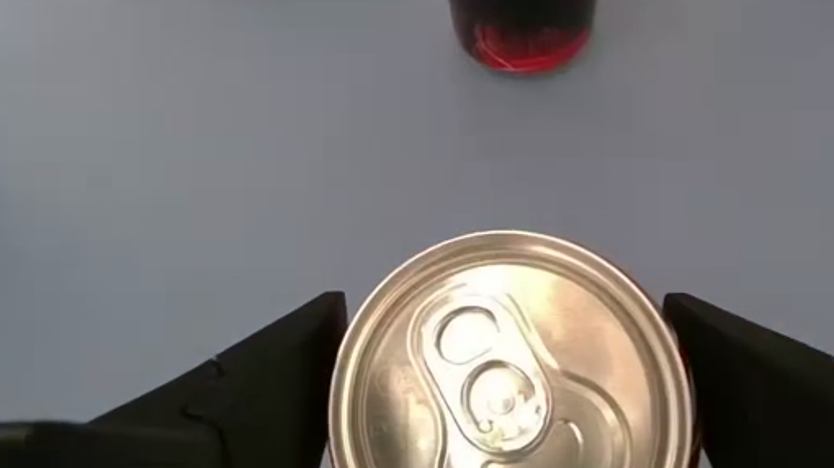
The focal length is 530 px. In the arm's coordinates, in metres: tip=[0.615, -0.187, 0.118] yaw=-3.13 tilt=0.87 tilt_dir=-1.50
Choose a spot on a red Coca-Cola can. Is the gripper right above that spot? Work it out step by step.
Red Coca-Cola can: at (511, 377)
Spot straight below the gripper: (507, 317)
Offset right in the picture ≈ 0.001 m
Offset up in the picture ≈ -0.018 m
Picture right, in the arm's axes = (cos(yaw), sin(yaw)) = (cos(-3.13), sin(-3.13)) = (-1.000, -0.012)
Picture up, in the arm's axes = (-sin(yaw), cos(yaw)) = (0.012, -1.000)
Move = offset right × picture right + offset up × picture up = 0.001 × (-1.000, -0.012) + (-0.018) × (0.012, -1.000) = (-0.001, 0.018) m
Goal = tip + move = (0.615, -0.187) + (-0.001, 0.018) = (0.614, -0.169) m
Distance to move = √((-0.001)² + 0.018²) = 0.018 m
Lined up (within 0.02 m)? 0.018 < 0.02, so yes
